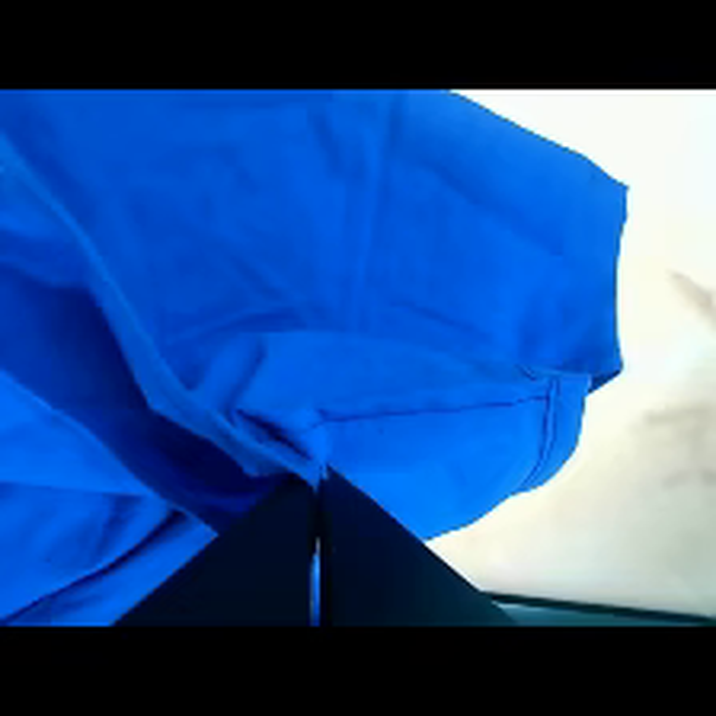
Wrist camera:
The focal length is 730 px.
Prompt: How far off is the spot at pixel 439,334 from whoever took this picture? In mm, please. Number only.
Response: 295

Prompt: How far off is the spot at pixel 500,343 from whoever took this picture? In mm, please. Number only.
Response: 299

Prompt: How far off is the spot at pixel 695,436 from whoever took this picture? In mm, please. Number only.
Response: 324

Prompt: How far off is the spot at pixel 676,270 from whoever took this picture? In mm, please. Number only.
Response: 302

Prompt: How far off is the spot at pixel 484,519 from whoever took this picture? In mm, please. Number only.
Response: 332

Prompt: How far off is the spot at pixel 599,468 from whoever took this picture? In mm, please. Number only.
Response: 327

